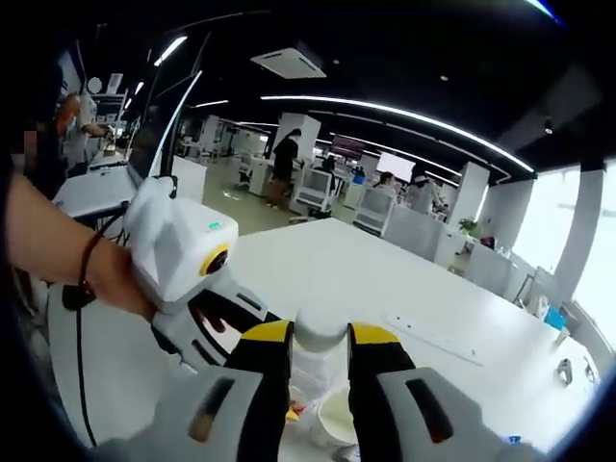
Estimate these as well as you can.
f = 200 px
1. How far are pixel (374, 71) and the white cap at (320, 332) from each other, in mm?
3615 millimeters
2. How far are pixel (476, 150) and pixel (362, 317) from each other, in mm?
5330 millimeters
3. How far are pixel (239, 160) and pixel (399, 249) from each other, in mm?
4927 millimeters
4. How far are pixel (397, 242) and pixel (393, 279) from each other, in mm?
990 millimeters
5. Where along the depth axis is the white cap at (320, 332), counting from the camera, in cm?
11 centimeters
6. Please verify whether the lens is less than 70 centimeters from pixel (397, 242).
No
